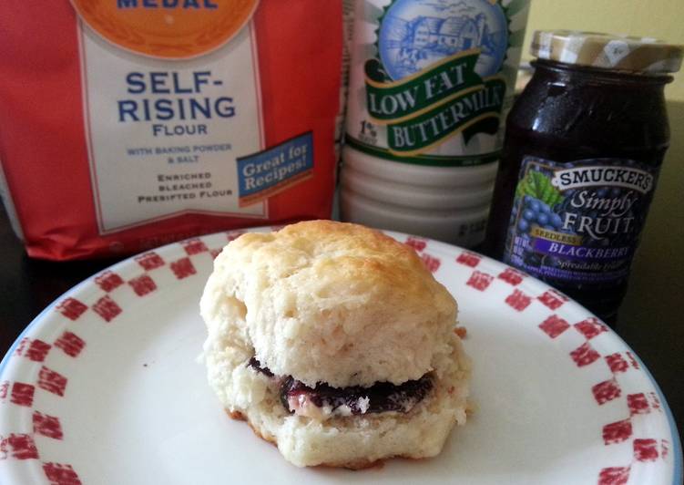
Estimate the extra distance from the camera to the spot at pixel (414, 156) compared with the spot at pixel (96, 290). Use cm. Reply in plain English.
The spot at pixel (414, 156) is farther by 4.3 cm.
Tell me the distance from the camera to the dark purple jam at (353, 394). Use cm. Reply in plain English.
Close to 23.3 cm.
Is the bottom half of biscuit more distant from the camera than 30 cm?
no
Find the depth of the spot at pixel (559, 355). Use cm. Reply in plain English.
Maybe 26.6 cm.
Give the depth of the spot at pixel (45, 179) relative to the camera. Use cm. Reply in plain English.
It's about 28.9 cm away.
